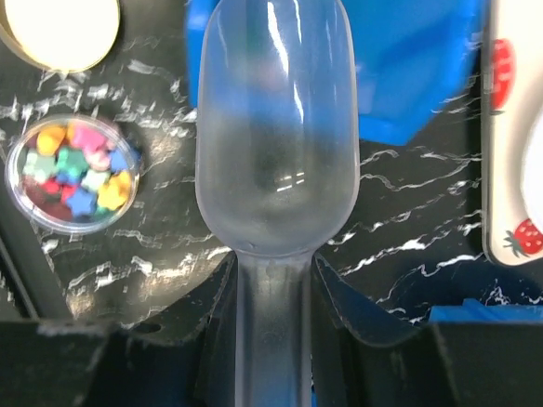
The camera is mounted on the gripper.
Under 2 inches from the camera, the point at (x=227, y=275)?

nope

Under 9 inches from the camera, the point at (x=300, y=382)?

yep

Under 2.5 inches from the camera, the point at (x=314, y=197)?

nope

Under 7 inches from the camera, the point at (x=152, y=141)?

nope

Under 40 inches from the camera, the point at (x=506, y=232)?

yep

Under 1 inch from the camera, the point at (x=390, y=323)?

nope

